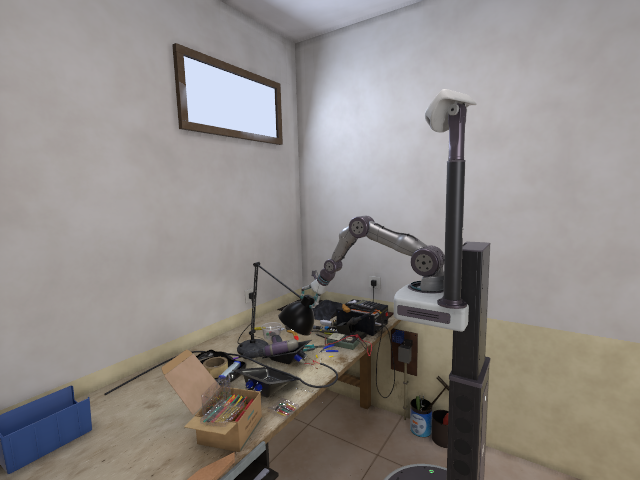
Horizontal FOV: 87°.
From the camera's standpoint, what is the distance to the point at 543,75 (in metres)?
1.66

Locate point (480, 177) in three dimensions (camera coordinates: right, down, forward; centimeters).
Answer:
(88.7, -34.6, 186.7)

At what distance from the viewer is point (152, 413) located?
128.2cm

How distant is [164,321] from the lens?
1697 millimetres

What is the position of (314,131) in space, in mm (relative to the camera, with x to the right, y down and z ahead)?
(-39, -779, 2424)

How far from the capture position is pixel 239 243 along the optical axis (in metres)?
2.09

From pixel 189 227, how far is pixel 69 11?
98.6cm

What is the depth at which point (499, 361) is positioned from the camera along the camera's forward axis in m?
1.93

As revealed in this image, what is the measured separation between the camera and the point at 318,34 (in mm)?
2293

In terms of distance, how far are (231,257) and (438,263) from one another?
127.6 centimetres

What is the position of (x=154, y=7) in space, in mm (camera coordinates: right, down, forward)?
(-768, -1079, 1567)

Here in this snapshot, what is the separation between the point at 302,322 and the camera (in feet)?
5.03

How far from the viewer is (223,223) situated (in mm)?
1974

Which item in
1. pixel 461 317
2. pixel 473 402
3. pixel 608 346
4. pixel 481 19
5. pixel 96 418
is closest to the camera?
pixel 461 317

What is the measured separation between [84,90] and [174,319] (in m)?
1.10

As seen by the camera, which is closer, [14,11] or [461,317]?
[461,317]

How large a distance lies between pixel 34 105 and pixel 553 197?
7.460 feet

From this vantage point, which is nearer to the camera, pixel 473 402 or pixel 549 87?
pixel 473 402

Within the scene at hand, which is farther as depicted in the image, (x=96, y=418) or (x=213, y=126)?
(x=213, y=126)

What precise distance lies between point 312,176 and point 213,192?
820 mm

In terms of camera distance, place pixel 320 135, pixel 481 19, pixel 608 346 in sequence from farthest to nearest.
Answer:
pixel 320 135, pixel 481 19, pixel 608 346

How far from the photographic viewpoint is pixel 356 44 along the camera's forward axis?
216.6 cm

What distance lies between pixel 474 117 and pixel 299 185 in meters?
1.25
